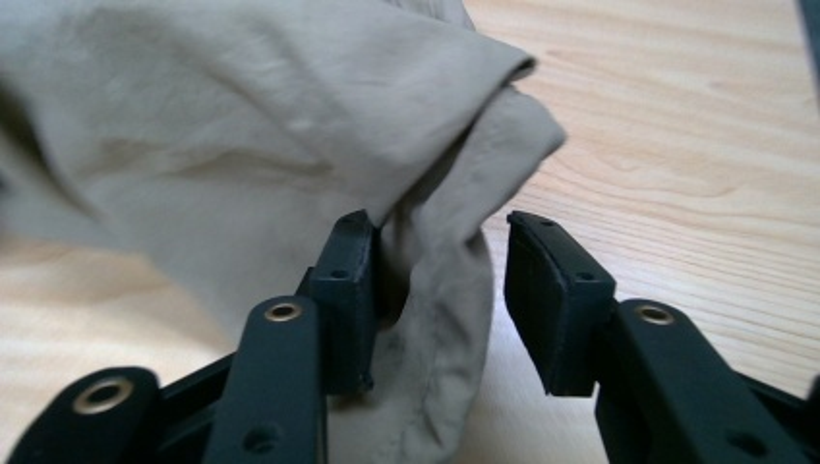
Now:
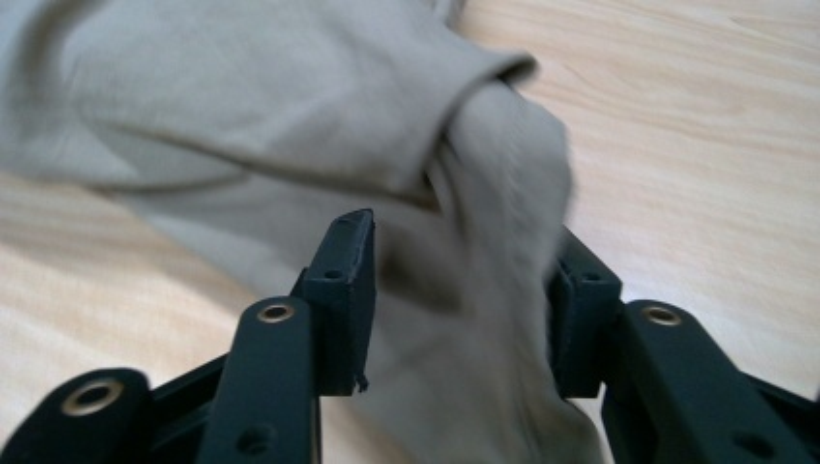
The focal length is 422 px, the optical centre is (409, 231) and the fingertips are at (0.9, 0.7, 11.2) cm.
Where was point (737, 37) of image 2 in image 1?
[716, 104]
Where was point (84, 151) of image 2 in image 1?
out of view
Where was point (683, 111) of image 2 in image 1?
[668, 194]
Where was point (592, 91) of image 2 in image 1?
[570, 174]
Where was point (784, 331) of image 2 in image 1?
out of view
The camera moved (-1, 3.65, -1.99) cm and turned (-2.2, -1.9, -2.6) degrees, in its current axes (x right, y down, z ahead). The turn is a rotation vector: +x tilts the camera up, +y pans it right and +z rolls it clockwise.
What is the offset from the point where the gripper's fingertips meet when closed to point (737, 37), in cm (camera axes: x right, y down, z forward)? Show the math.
Match in image 1: (716, 104)
Lens distortion: small
With the camera's turn undone = (716, 104) rotated by (2.2, 1.9, 2.6) degrees = (748, 98)
Parallax in y = 98 − 37 = 61 px
Pixels from centre = 98 − 231 = -133 px
Depth = (focal length × move down − pixels from centre × move ahead) ÷ parallax = (422 × 3.65 − (-133) × (-1.99)) ÷ 61 = (1540.3 − 264.67) ÷ 61 = 1275.63 ÷ 61 = 20.9 cm
Right of the camera ≈ 16.4 cm
Down from the camera ≈ -9.8 cm
From the fingertips = (right, down, depth) − fingertips = (16.4, -9.8, 20.9) − (0.9, 0.7, 11.2) = (15.5, -10.5, 9.7) cm
Would the fingertips close on that exact spot? no
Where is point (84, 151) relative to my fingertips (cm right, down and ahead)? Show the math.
Match in image 1: out of view, so can't triangulate
Depth by eye ≈ 16.7 cm
Right of the camera = (x − centre x) × depth ÷ focal length = (84 − 409) × 16.7 ÷ 422 = -12.9 cm
Down from the camera = (y − centre y) × depth ÷ focal length = (151 − 231) × 16.7 ÷ 422 = -3.2 cm
From the fingertips = (right, down, depth) − fingertips = (-12.9, -3.2, 16.7) − (0.9, 0.7, 11.2) = (-13.8, -3.9, 5.5) cm
Would the fingertips close on that exact spot? no
